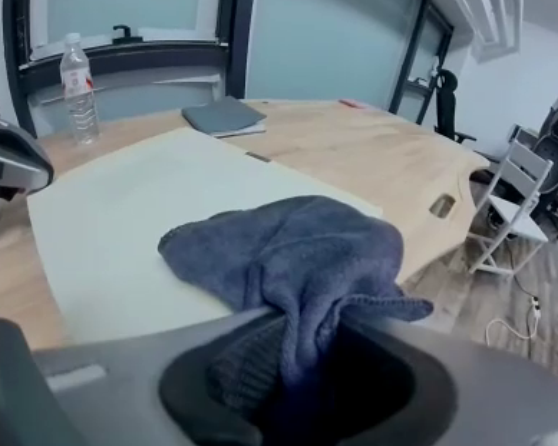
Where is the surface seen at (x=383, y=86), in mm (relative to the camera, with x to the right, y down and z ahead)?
(929, -1243, 1595)

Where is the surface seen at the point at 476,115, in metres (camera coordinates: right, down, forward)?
(2.836, -1.530, 2.120)

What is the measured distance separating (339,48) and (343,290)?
5.265 feet

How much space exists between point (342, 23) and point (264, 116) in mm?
1226

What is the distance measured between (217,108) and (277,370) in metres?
0.599

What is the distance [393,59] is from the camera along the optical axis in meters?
1.436

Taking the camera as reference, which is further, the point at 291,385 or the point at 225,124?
the point at 225,124

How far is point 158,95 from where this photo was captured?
0.829 metres

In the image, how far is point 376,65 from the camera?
1.390 m

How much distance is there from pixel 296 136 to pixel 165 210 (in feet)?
1.289

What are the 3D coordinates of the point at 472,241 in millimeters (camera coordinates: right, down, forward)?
(1543, 189, 1342)

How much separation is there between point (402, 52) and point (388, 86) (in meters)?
0.369

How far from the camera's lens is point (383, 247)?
0.366ft

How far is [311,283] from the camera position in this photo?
105mm

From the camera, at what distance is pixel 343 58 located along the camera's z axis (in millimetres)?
1196

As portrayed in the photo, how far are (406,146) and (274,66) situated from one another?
0.878 m

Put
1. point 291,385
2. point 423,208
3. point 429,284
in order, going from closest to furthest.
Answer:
point 291,385, point 423,208, point 429,284

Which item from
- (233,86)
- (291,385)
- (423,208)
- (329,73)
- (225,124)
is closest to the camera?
(291,385)

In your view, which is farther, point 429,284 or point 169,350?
point 429,284

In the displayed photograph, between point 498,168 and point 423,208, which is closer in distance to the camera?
point 423,208

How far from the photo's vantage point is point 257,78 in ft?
3.296

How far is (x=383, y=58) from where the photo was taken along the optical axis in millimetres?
1374

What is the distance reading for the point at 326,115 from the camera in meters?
0.687
